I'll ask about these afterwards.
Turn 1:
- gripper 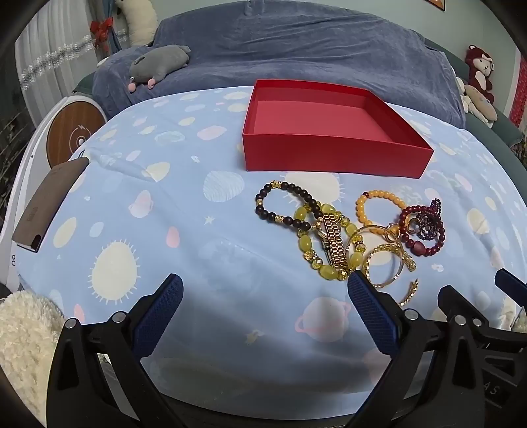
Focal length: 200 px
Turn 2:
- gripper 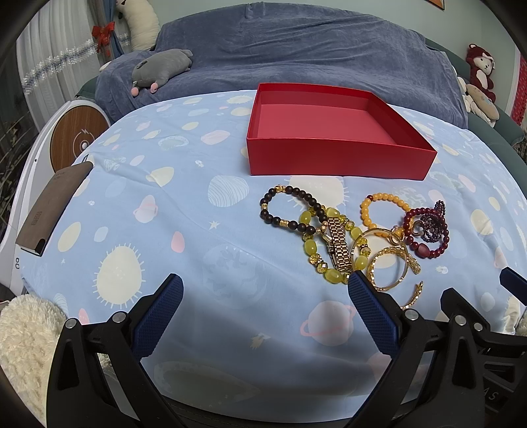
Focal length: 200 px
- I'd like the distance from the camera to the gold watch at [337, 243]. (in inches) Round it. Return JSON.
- {"answer_in": 6}
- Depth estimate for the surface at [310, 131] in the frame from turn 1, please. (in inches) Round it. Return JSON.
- {"answer_in": 11}
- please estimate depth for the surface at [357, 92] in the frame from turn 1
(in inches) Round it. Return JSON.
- {"answer_in": 13}
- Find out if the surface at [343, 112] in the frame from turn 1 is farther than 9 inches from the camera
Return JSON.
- {"answer": true}
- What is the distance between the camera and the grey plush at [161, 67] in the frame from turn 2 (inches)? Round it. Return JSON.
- {"answer_in": 31}
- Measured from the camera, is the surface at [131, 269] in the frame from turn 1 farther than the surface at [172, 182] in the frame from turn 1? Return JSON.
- {"answer": false}
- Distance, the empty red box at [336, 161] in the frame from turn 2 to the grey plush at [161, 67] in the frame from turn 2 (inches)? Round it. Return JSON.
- {"answer_in": 45}
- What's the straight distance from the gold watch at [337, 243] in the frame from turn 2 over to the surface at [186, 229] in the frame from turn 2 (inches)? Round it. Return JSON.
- {"answer_in": 5}
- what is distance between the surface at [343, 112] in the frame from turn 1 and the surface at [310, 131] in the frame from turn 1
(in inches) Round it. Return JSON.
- {"answer_in": 5}
